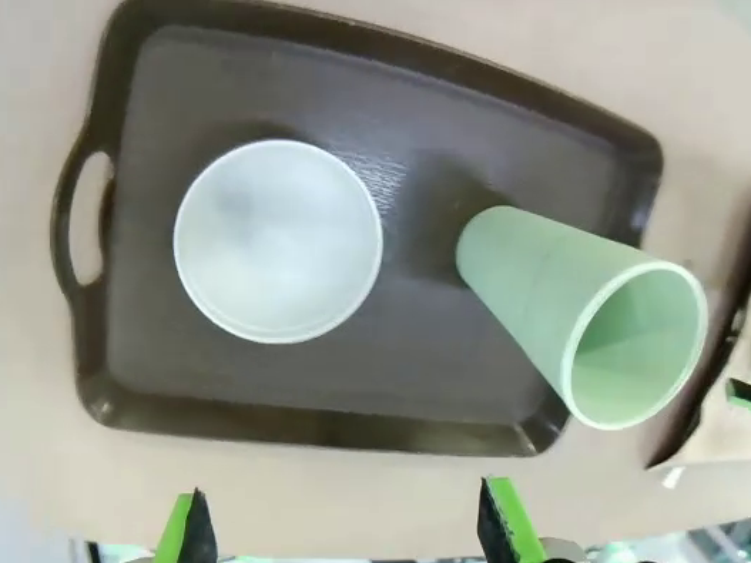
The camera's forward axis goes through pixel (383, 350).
Q: Give the tall mint green cup's coordinates in the camera frame, in inches, with axes x right, y up, z backward.
A: (5.1, 0.0, -11.5)
